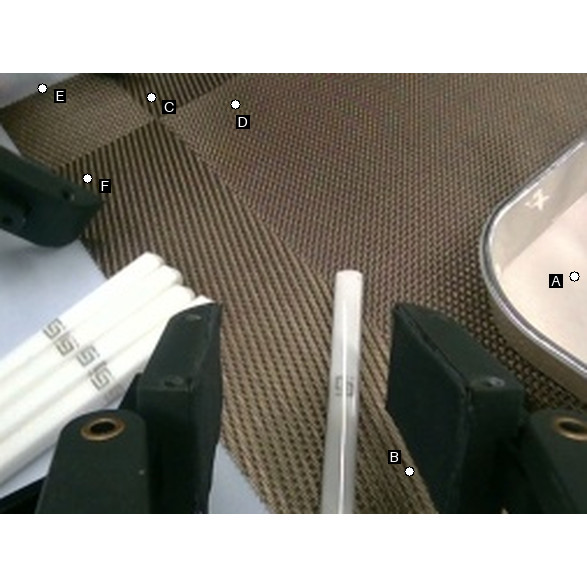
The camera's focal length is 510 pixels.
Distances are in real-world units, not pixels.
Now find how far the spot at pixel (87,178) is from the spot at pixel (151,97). Roughly 0.051 m.
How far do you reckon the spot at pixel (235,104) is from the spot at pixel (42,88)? Roughly 0.086 m.
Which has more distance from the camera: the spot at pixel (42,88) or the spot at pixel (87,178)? The spot at pixel (42,88).
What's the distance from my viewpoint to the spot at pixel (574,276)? Roughly 0.139 m.
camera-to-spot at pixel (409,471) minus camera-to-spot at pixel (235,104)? Roughly -0.083 m.
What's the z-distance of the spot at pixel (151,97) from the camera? Roughly 0.205 m.
